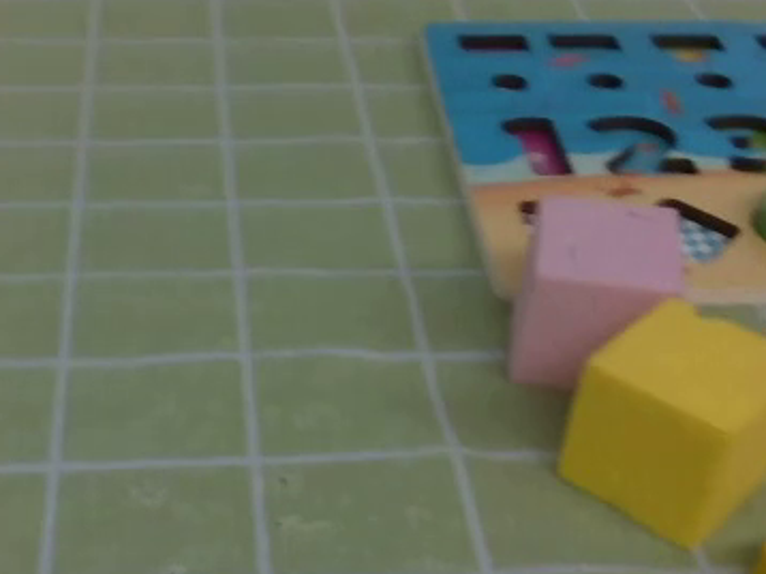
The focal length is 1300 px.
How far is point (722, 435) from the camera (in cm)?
27.7
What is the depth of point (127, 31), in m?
0.523
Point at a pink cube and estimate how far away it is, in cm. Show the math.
Pixel: (606, 262)
Opposite edges: (522, 287), (658, 301)
Span in pixels = √((658 − 522)² + (301 − 287)²) = 137 px
Real span ≈ 3.2 cm
Depth = focal length × real span / span in pixels = 1300 × 3.2 / 137 = 30.4 cm
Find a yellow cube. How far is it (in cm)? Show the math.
Pixel: (687, 401)
Opposite edges: (632, 517), (723, 321)
Span in pixels = √((723 − 632)² + (517 − 321)²) = 216 px
Real span ≈ 5.0 cm
Depth = focal length × real span / span in pixels = 1300 × 5.0 / 216 = 30.1 cm
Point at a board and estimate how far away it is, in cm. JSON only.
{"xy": [687, 116], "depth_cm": 45.5}
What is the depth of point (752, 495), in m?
0.312
